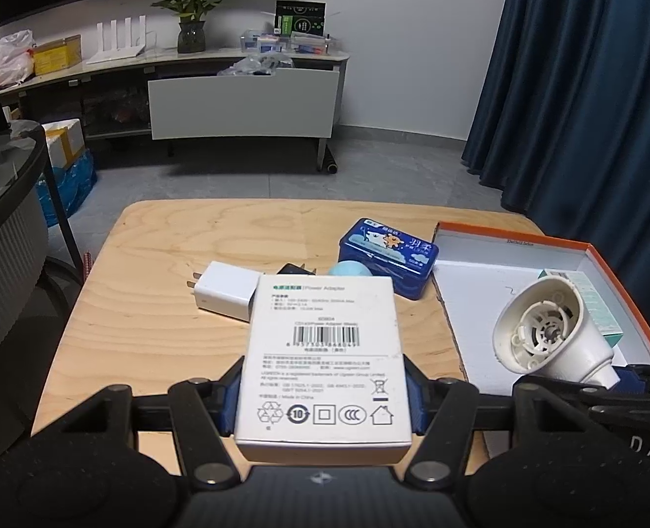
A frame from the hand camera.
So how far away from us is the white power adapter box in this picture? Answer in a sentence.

The camera sees the white power adapter box at a depth of 12.3 cm.

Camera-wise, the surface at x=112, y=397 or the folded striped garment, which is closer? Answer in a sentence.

I can't tell, because I don't see any folded striped garment.

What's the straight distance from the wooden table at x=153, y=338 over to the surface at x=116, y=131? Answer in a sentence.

As the crow flies, the wooden table at x=153, y=338 to the surface at x=116, y=131 is 118.5 cm.

